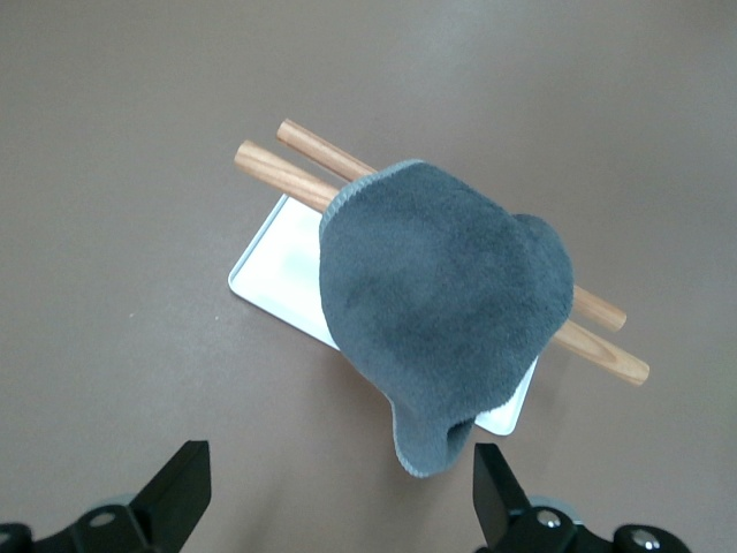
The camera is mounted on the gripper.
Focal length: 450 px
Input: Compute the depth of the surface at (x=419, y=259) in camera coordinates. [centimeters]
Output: Depth: 19.4 centimeters.
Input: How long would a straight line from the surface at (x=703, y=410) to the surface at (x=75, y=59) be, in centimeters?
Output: They're about 59.3 centimeters apart.
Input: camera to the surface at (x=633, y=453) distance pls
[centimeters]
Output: That's 35.0 centimeters.
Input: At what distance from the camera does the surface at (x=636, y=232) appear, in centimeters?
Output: Maybe 42.2 centimeters.
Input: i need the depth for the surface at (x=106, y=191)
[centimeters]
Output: 32.5 centimeters, roughly.
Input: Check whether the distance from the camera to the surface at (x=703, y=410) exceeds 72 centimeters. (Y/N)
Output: N
